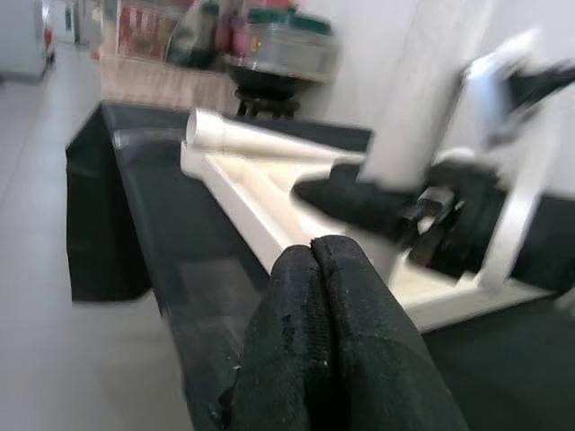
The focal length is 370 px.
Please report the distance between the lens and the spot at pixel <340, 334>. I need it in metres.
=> 0.063
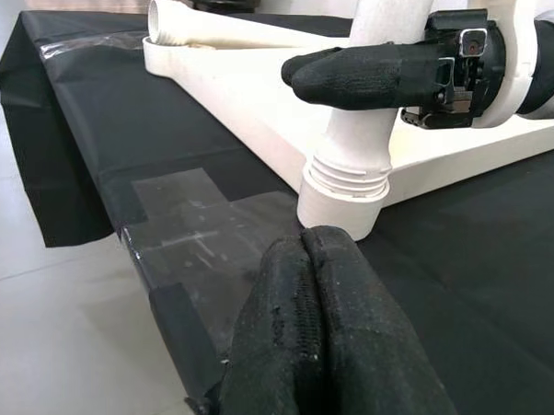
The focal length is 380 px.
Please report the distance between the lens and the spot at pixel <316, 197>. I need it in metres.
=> 0.222
